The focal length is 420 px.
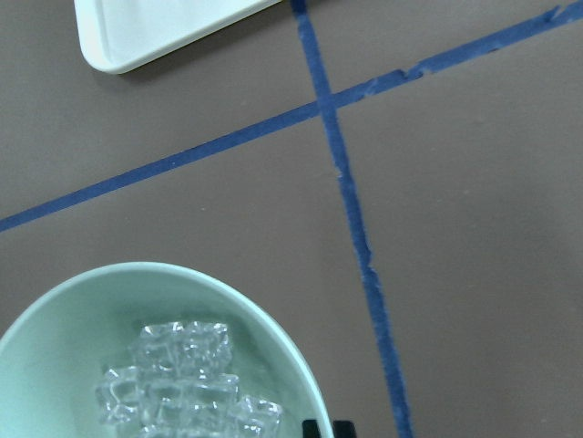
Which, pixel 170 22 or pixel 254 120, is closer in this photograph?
pixel 254 120

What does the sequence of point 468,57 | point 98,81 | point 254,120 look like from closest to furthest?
1. point 468,57
2. point 254,120
3. point 98,81

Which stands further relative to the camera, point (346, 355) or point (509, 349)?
point (346, 355)

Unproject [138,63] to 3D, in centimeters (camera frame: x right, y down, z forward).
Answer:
(-11.3, -11.3, 30.9)

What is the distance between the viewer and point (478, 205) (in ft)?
0.775

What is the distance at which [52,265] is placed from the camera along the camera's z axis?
330 mm

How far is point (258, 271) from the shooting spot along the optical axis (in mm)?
275

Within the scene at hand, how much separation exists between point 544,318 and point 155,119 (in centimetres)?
28.0

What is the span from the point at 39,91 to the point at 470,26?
1.094ft

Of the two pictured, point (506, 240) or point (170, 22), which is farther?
point (170, 22)

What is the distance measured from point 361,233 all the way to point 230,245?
8.8cm

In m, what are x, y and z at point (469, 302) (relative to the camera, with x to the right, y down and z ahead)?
(0.098, 0.047, 0.233)

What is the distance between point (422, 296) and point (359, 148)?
0.096 meters

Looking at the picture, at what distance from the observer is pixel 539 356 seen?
0.220 metres

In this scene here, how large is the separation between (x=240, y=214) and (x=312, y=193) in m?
0.052

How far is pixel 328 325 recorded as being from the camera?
257mm

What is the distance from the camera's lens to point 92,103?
1.089 feet

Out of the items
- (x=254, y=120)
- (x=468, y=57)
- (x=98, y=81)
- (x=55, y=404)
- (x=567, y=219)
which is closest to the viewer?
(x=55, y=404)

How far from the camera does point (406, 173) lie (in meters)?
0.250

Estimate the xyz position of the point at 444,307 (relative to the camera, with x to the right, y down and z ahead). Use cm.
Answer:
(8.6, 5.1, 23.7)

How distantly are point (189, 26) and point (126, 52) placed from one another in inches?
2.21

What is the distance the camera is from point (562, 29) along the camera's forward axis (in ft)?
0.755

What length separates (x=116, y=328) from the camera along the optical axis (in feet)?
0.653
